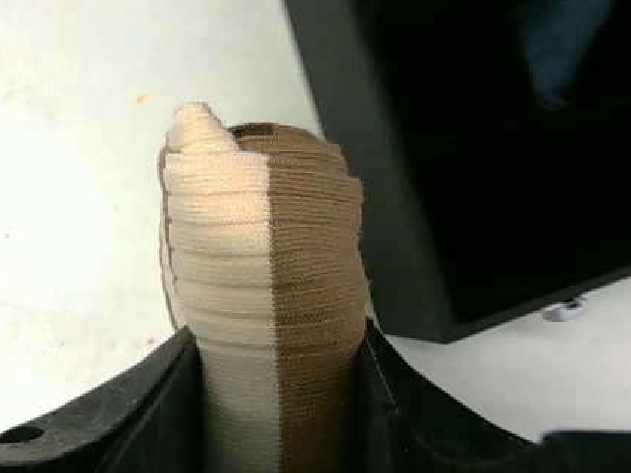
Input: How far is the point at (x=104, y=399) to the point at (x=190, y=119) (metres)? Answer in JSON.
Output: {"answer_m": 0.055}
Input: How far is the point at (x=8, y=119) to the point at (x=192, y=358) (metres)? Answer in JSON.
Output: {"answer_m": 0.215}
Input: How far is the point at (x=115, y=129) to the point at (x=253, y=196) (metres)? Answer in JSON.
Output: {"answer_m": 0.204}
Input: Please verify whether the lens is less than 0.2 m from the point at (x=104, y=399). Answer in JSON.
Output: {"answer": true}
Input: How far away from the viewer does the point at (x=190, y=119) sit (metres)? Answer in JSON.
Output: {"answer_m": 0.113}
